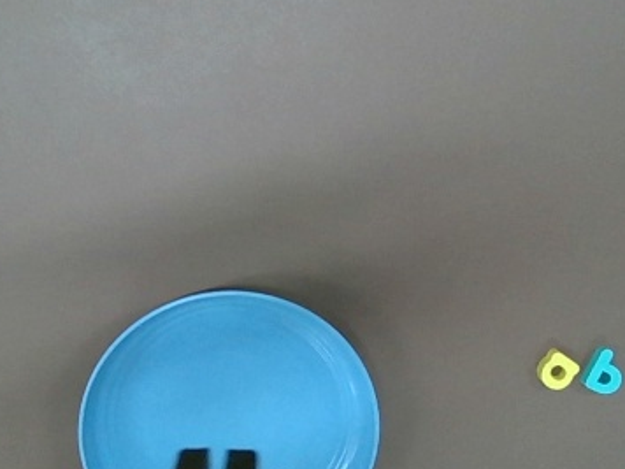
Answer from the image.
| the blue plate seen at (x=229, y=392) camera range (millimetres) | 460 |
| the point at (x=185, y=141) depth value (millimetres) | 429 |
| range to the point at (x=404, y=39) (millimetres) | 437 |
